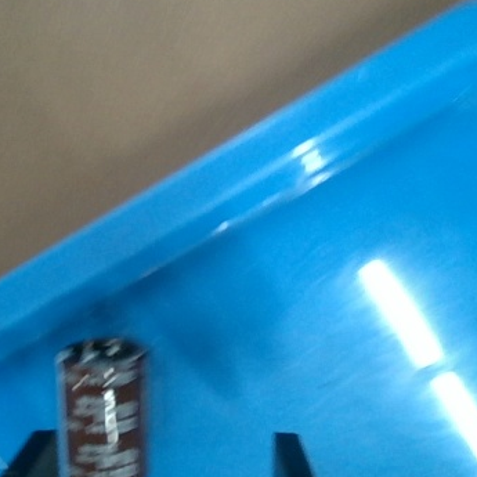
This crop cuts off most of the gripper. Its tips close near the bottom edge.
Must the jaws be moved left so they line up with the brown electrolytic capacitor?
yes
